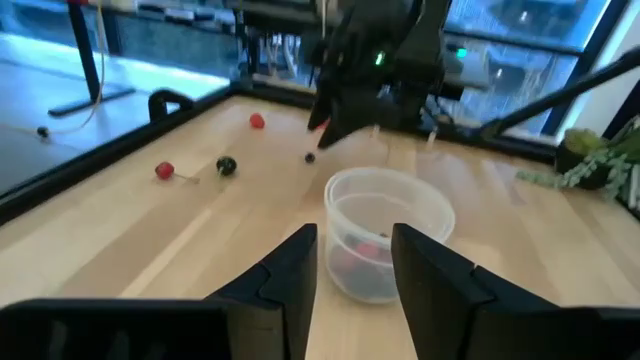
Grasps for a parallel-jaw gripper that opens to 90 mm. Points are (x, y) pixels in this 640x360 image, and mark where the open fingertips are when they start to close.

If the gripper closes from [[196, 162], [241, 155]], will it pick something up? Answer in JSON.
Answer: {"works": false, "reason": "misses"}

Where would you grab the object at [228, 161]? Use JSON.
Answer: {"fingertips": [[209, 169], [243, 170]]}

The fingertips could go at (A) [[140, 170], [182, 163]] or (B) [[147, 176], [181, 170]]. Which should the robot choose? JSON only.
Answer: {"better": "B", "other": "misses"}

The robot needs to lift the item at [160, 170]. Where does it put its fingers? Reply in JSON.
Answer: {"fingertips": [[142, 177], [186, 170]]}

